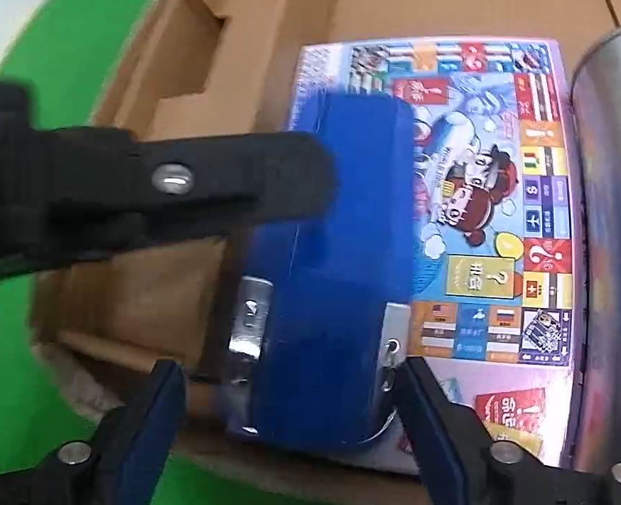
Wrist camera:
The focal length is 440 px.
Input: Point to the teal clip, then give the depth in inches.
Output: I can't find the teal clip in this picture.
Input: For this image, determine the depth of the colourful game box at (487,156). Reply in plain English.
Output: That's 6 inches.
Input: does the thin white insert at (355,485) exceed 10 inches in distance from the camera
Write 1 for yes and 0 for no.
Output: I can't tell, because I don't see any thin white insert.
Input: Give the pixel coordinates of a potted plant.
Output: This photo doesn't show any potted plant.
